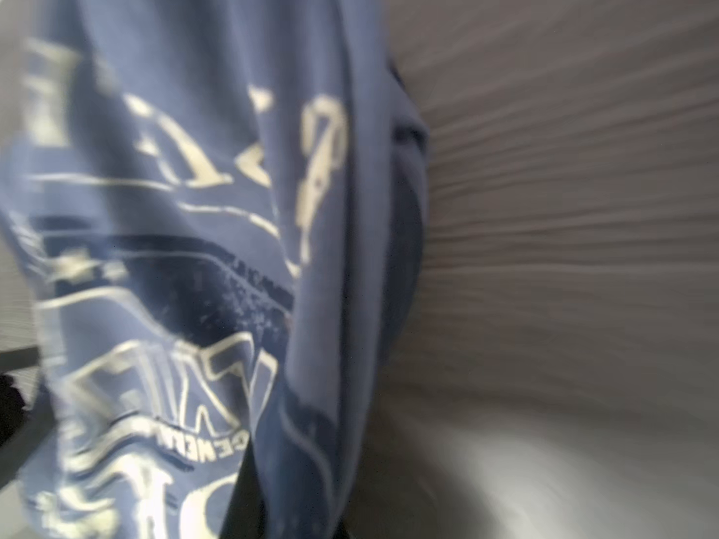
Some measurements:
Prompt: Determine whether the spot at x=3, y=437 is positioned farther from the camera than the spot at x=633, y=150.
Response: Yes

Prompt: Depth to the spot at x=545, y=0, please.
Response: Somewhere near 84 millimeters.

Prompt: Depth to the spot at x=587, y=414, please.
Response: Depth: 92 millimeters.

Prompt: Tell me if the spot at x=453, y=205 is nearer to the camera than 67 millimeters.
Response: No

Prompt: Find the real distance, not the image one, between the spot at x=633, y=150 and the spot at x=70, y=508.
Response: 240 millimeters

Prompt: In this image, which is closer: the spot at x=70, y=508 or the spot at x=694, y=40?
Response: The spot at x=694, y=40, it seems.

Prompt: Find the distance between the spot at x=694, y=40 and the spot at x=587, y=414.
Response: Roughly 79 millimeters in a straight line.

